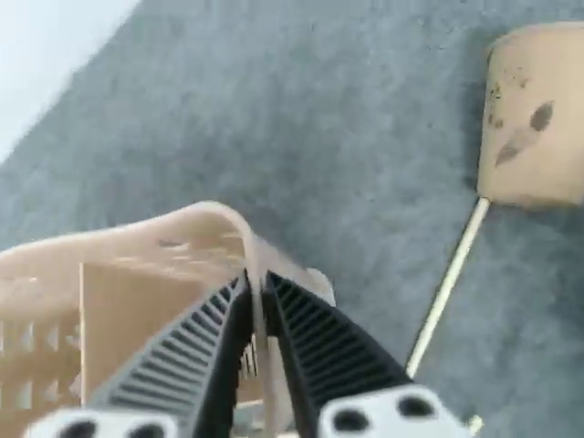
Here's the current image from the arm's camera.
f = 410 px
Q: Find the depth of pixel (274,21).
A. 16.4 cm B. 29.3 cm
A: B.
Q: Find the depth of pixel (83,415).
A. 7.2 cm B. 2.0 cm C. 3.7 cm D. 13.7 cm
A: A.
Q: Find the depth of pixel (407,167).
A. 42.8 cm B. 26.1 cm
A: B.
